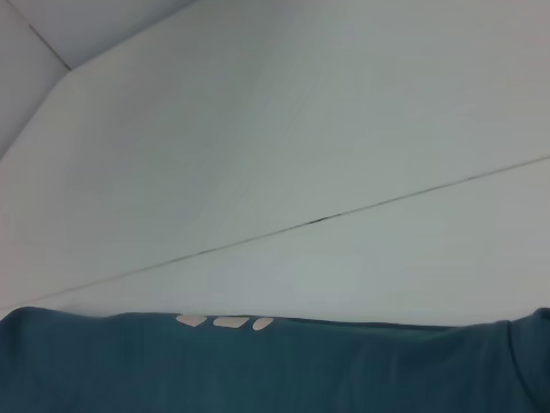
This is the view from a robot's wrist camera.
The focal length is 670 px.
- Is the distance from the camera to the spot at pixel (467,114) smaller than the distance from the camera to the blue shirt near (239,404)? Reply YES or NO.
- NO
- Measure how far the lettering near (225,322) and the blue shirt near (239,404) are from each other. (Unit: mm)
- Estimated: 76 mm.
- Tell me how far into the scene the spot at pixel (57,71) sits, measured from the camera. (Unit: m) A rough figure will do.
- Close to 1.25 m.
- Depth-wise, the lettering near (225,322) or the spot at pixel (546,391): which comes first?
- Closer: the spot at pixel (546,391)
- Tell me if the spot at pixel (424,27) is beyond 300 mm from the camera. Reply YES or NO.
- YES
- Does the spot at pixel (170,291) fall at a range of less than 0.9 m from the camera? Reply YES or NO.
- YES
